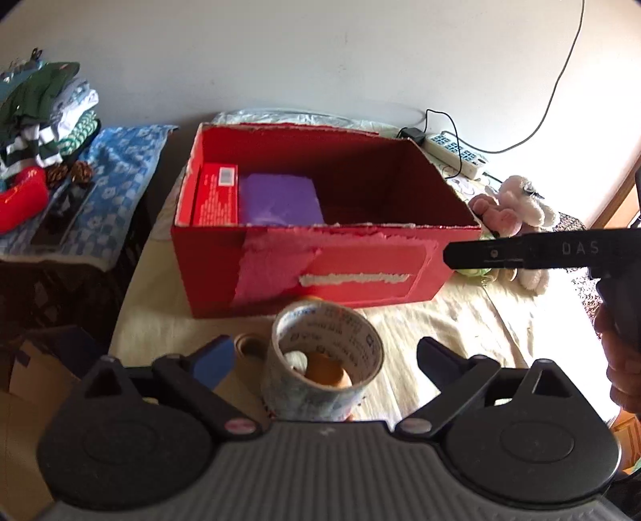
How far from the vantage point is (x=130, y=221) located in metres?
0.405

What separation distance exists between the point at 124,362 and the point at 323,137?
34.9cm

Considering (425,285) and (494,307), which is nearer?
(425,285)

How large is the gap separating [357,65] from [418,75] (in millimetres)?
156

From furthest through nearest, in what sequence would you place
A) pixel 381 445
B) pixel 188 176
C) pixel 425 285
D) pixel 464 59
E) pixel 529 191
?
pixel 464 59, pixel 529 191, pixel 425 285, pixel 188 176, pixel 381 445

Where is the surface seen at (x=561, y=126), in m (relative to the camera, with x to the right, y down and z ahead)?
(0.776, -0.473, 0.690)

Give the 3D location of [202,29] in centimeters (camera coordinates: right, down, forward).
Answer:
(-28.1, -52.5, 45.6)

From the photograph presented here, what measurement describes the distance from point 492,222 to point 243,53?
612 millimetres

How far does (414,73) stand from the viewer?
0.597m

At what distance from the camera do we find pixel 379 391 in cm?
27.7

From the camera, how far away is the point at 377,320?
1.090 ft

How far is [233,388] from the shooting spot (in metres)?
0.249

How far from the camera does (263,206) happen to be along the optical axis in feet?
1.034

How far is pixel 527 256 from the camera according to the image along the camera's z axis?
12.8cm

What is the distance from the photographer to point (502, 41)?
506 millimetres

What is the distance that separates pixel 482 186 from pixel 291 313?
0.615 meters

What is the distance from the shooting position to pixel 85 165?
38.6cm

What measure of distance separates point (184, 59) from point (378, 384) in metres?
0.742

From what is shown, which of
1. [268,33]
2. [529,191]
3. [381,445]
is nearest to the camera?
[381,445]

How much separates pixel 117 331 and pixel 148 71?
2.050 feet

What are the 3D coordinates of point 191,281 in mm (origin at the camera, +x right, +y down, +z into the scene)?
(-120, 13, 239)

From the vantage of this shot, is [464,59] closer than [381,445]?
No
